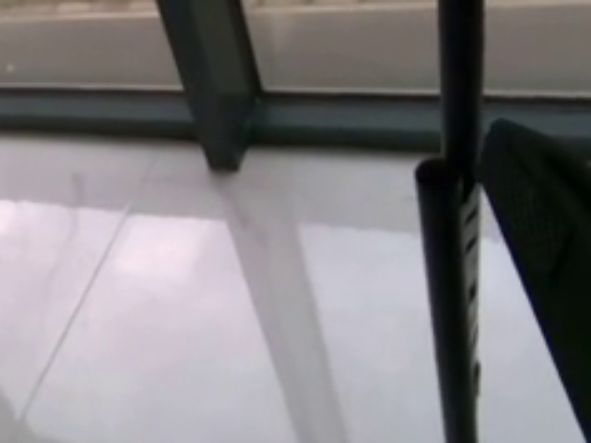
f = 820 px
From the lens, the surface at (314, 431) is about 95.9 centimetres away.
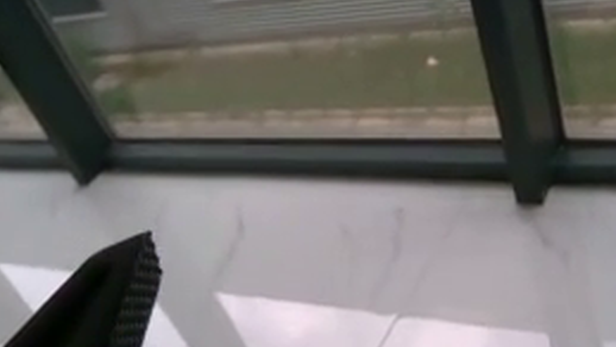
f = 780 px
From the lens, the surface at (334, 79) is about 164.7 centimetres away.
